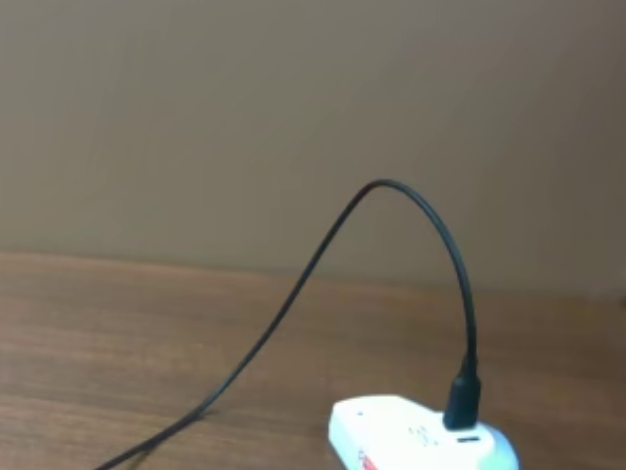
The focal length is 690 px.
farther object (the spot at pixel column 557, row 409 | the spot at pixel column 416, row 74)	The spot at pixel column 416, row 74.
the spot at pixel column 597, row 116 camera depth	23.4 inches.
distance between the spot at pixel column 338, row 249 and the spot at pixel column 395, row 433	11.7 inches.
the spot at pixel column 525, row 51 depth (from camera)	22.5 inches.
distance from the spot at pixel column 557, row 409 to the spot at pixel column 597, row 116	9.5 inches.
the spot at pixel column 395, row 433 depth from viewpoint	13.5 inches.
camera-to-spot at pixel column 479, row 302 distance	24.3 inches.
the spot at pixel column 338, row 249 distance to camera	24.7 inches.
